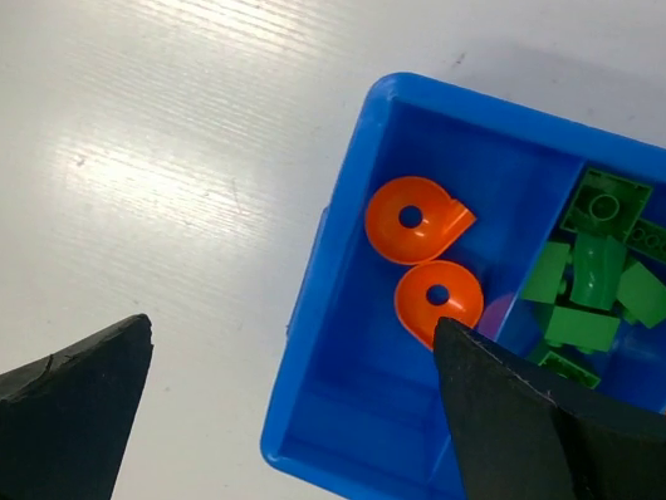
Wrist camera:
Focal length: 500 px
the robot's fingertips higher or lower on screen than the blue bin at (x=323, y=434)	higher
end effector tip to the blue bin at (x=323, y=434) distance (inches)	6
